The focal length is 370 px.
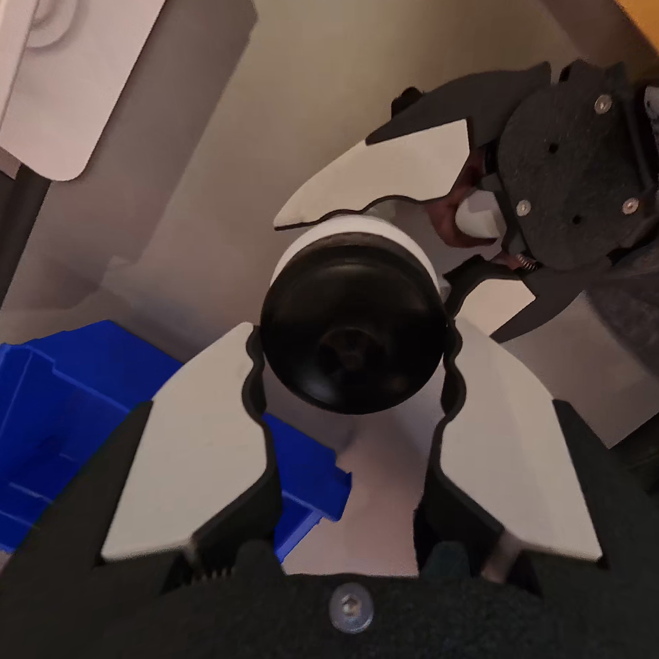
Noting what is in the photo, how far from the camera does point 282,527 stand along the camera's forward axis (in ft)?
1.34

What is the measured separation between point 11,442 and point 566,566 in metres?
0.45

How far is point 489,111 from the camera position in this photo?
0.473ft

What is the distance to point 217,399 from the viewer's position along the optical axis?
0.09 metres

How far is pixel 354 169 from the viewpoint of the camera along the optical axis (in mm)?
159

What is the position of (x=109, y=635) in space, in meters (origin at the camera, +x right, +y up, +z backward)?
(-0.027, -0.039, -0.047)

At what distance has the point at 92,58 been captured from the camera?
0.30 m

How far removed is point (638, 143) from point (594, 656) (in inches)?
6.67

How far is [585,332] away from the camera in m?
0.33

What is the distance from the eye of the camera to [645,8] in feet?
0.76

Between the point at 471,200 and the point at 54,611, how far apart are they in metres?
0.19

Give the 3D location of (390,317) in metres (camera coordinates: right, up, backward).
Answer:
(0.021, 0.003, -0.118)

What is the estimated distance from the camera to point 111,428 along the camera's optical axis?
415mm

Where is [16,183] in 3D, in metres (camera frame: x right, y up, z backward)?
(-0.255, 0.119, -0.337)

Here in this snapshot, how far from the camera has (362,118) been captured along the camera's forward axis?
29.2cm
